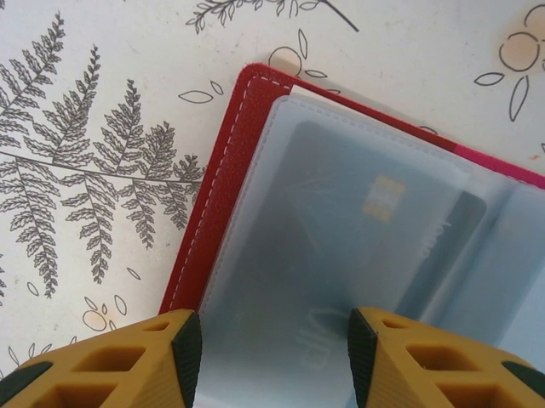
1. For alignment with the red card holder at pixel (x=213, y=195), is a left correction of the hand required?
Yes.
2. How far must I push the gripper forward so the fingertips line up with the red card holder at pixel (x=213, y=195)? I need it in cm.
Around 1.6 cm.
